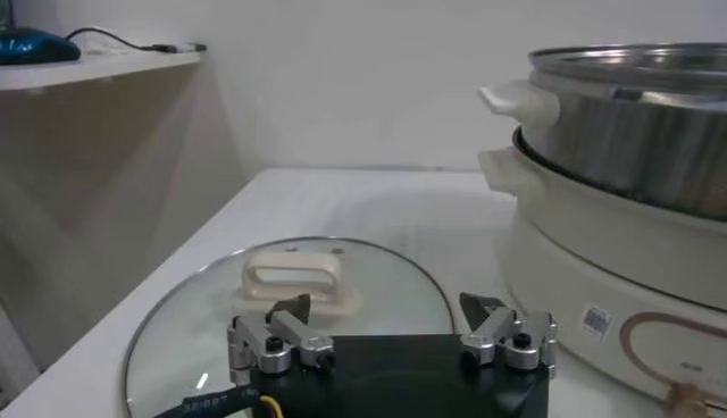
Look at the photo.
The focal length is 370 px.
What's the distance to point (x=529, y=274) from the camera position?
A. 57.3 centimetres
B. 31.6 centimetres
B
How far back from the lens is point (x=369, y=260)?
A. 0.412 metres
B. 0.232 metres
A
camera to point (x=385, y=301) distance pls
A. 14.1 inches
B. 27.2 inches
A
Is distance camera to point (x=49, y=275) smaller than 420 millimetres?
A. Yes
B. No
B
